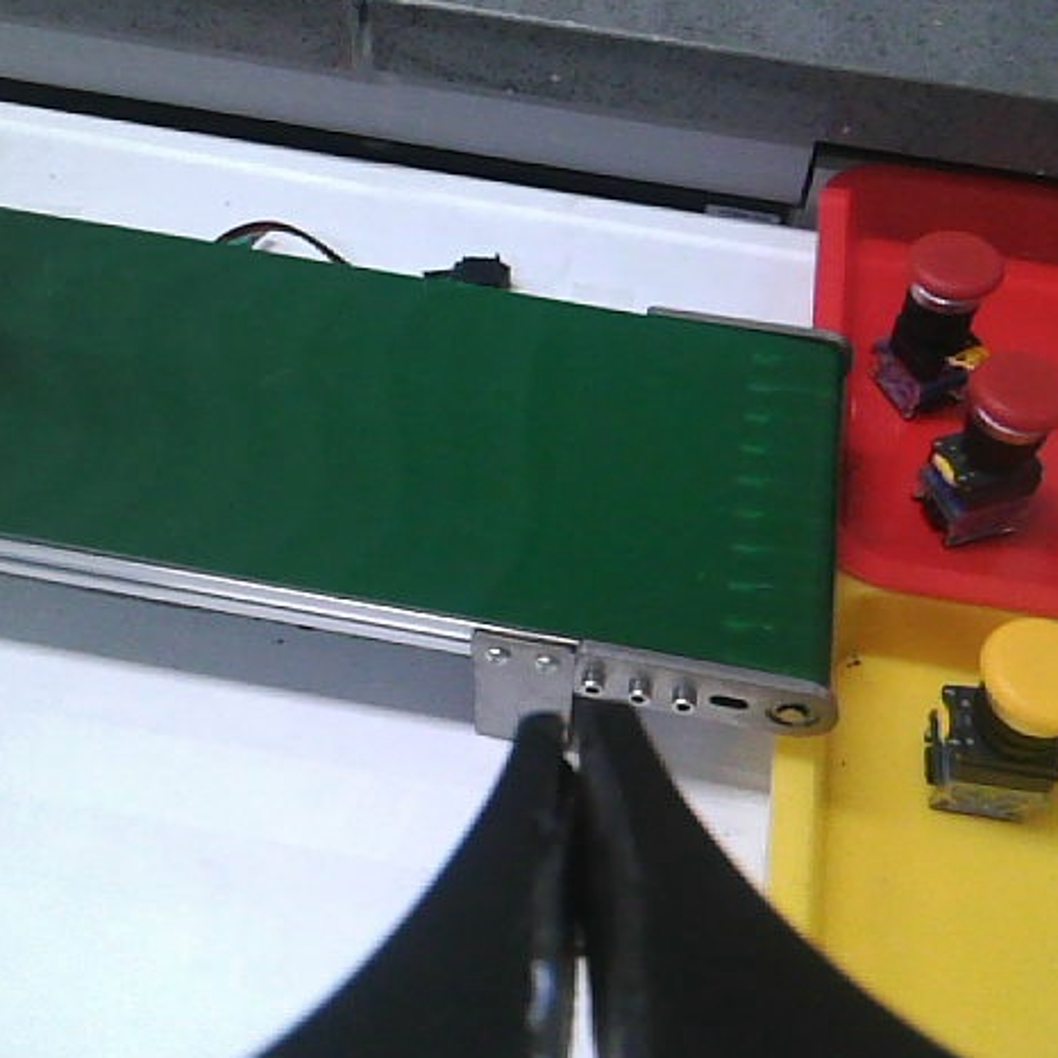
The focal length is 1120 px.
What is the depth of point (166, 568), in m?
0.353
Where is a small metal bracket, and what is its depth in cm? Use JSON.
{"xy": [521, 670], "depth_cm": 35.7}
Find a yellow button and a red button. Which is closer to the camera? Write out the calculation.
Yellow button: pixel (1045, 677), depth ~ 33.2 cm
Red button: pixel (954, 266), depth ~ 44.6 cm
Compare the depths: 33.2 < 44.6
Answer: yellow button
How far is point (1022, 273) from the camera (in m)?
0.562
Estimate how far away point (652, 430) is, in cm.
39.7
